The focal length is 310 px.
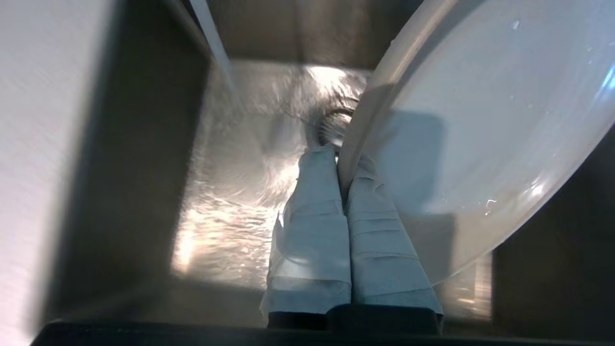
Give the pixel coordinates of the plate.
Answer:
(480,134)

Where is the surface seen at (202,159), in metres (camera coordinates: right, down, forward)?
(-0.170, -0.024, 0.498)

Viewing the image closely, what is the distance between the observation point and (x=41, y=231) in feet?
0.916

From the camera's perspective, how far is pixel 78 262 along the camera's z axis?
1.043 feet

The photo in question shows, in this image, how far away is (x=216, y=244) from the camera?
1.549 ft

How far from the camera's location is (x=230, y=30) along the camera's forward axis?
0.458m

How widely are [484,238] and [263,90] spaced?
40.9cm

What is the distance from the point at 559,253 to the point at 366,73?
36.0cm

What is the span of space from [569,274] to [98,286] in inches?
19.99

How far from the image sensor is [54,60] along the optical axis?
0.305m

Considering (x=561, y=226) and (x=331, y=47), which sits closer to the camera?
(x=561, y=226)

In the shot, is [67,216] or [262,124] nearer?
[67,216]

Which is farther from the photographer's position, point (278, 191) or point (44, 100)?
point (278, 191)

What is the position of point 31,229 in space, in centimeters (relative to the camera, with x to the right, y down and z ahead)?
(-24.8, 5.0, 27.5)

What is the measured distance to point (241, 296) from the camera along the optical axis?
17.87 inches

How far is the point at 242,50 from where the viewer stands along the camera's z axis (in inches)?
19.59

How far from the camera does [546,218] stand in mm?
345

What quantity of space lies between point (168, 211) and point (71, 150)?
0.186 m
